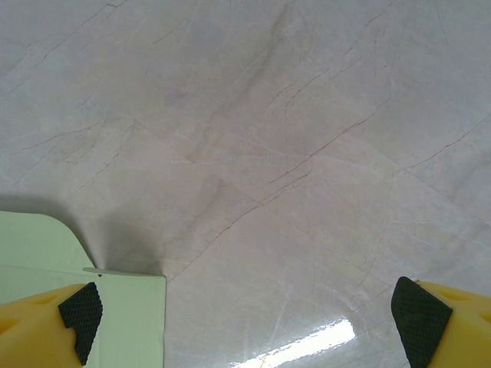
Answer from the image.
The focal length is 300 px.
> To get my fingers lined up with the paper box at [130, 322], which way and how far do I move sideways?
My estimate is 0.070 m left.
> Given the gripper's current pointing direction, how far ahead of the fingertips is the paper box at [130, 322]?
About 0.060 m along the axis.
> wrist camera vertical offset from the tool axis to the paper box at [130, 322]
That's 0.085 m down, gripper frame.
